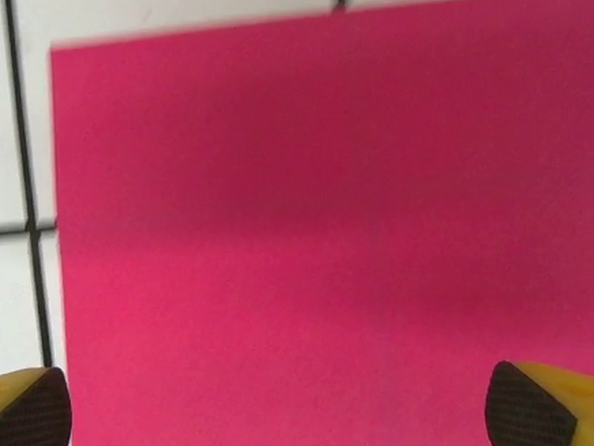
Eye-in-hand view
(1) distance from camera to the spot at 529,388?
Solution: about 82 mm
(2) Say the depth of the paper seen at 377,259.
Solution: about 142 mm
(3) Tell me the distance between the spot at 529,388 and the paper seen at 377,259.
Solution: about 63 mm
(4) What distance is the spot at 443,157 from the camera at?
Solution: about 137 mm
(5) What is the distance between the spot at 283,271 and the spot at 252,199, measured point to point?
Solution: about 21 mm
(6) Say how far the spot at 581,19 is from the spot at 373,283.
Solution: about 82 mm
